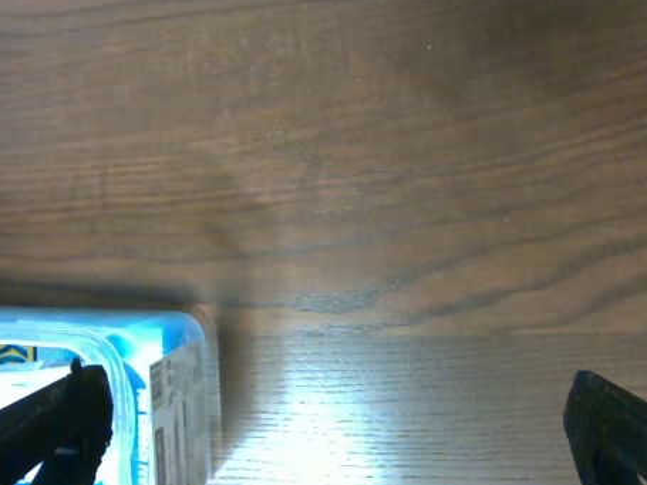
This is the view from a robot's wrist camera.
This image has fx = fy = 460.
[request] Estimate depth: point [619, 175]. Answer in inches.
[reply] 8.9 inches or so.
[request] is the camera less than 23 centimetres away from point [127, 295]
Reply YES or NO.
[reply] NO.
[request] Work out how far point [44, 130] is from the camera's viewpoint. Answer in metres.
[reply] Around 0.308 metres.
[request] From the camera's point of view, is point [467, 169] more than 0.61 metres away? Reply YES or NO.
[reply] NO.
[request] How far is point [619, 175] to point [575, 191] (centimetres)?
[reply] Best guess: 2.2 centimetres.
